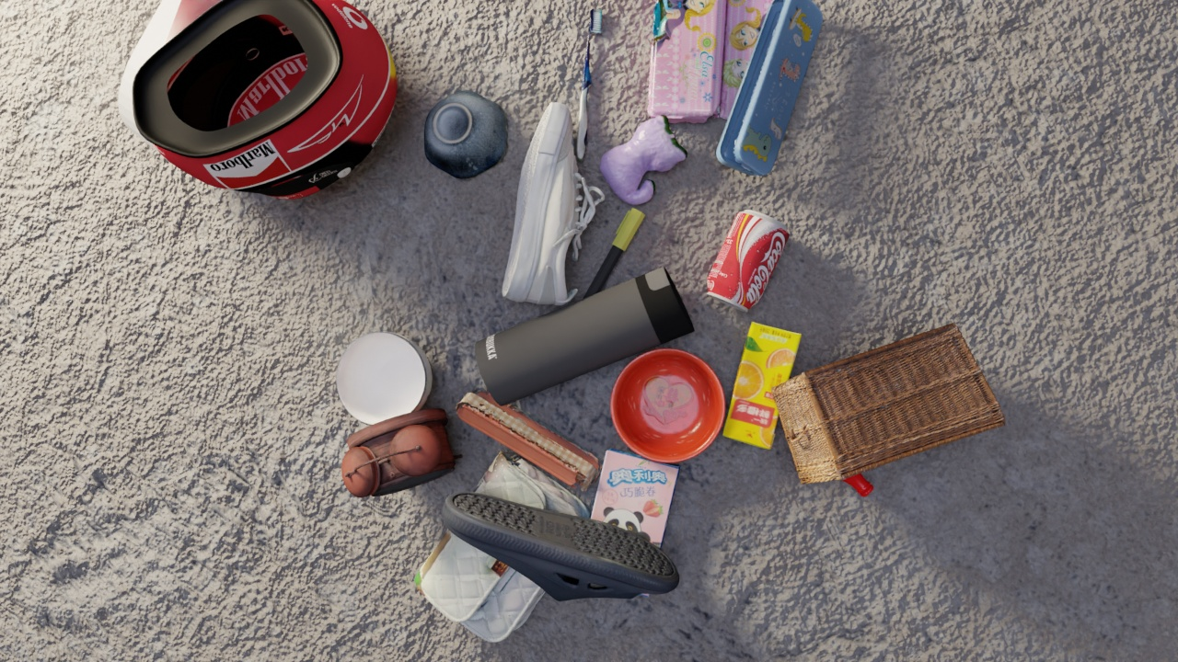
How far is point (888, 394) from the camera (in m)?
0.827
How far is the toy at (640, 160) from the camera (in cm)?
99.5
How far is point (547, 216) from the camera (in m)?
0.948
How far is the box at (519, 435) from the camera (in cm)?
101.0
